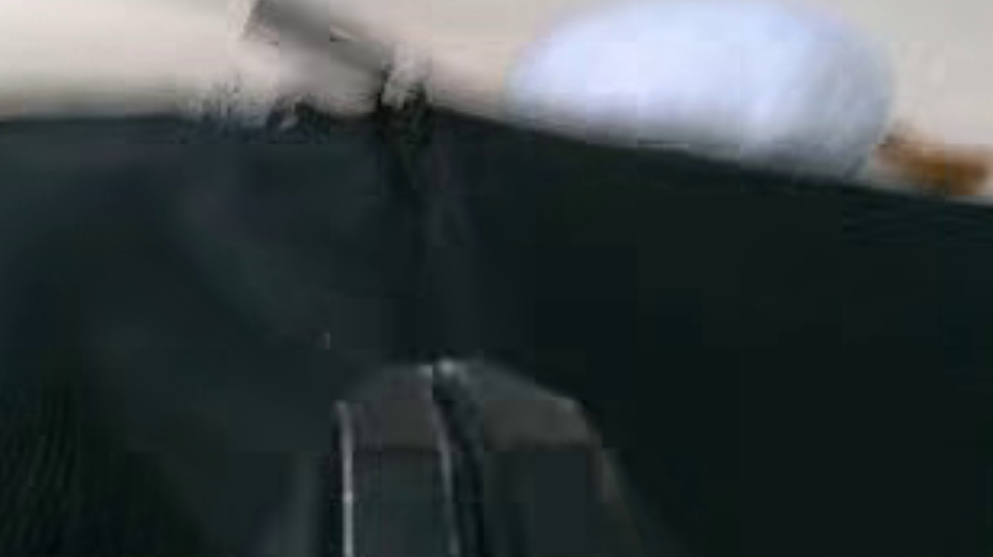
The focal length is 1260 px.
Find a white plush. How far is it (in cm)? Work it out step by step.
Position in the image: (747, 75)
Edge pixels: (537, 44), (892, 98)
Apparent size = √((892 - 537)² + (98 - 44)²) = 359 px
Physical size ≈ 7.7 cm
Distance from the camera = focal length × physical size / apparent size = 1260 × 7.7 / 359 = 27.0 cm
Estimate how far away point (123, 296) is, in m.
0.197
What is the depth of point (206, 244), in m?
0.207
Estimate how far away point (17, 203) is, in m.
0.209
